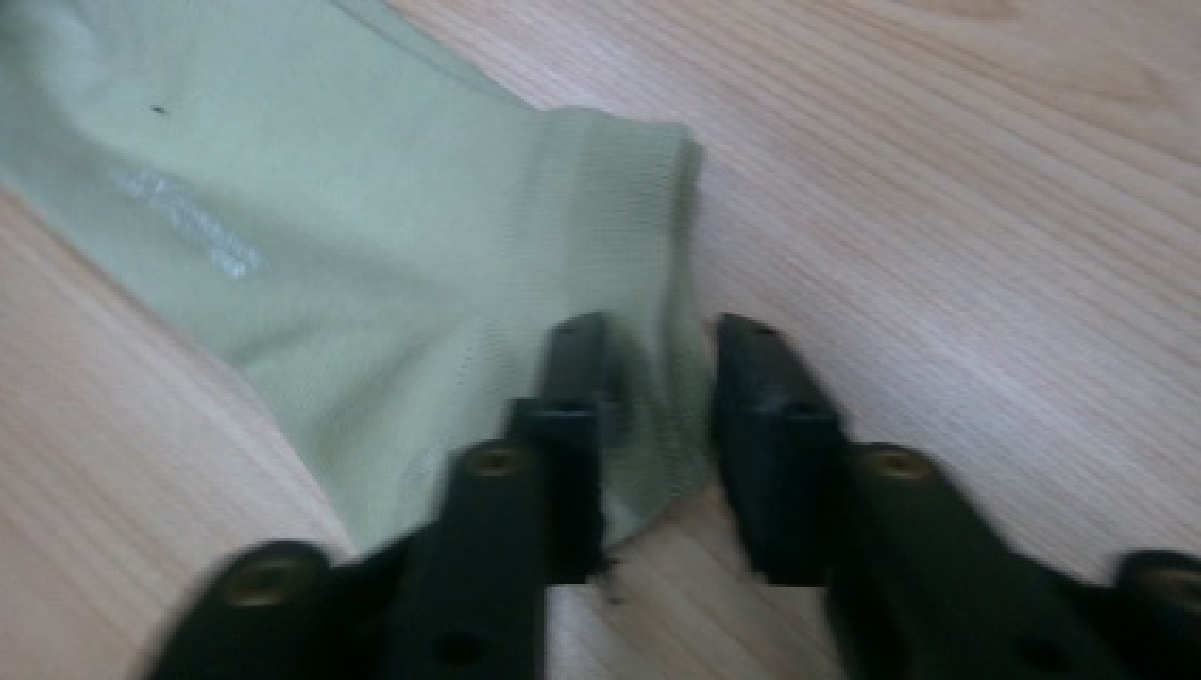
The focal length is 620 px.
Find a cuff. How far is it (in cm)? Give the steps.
Position in the image: (624, 230)
Edges: (625, 124), (652, 517)
Size in the image = sqrt((652 - 625)^2 + (517 - 124)^2) = 394 px
Actual size ≈ 6.8 cm
Distance = focal length * actual size / size in the image = 620 * 6.8 / 394 = 10.7 cm
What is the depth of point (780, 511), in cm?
7.5
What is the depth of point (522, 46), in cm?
14.0
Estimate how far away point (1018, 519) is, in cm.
11.6
